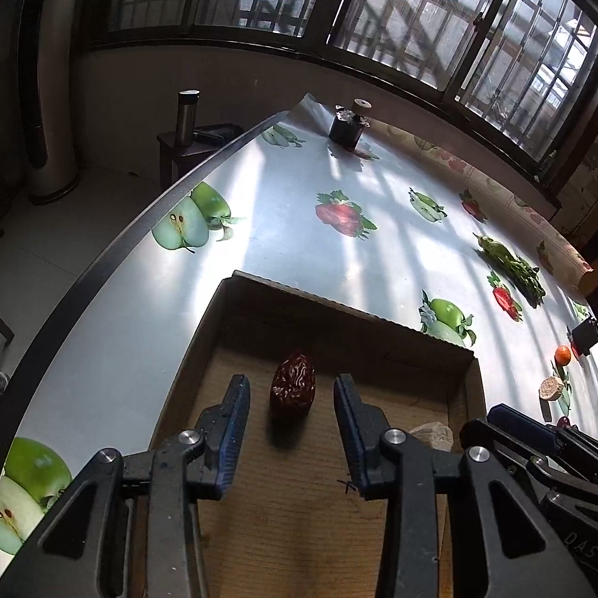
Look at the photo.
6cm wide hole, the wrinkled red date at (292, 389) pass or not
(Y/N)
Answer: Y
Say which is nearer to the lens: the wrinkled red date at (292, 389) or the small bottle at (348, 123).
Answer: The wrinkled red date
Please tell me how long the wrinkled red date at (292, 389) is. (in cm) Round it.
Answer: 4cm
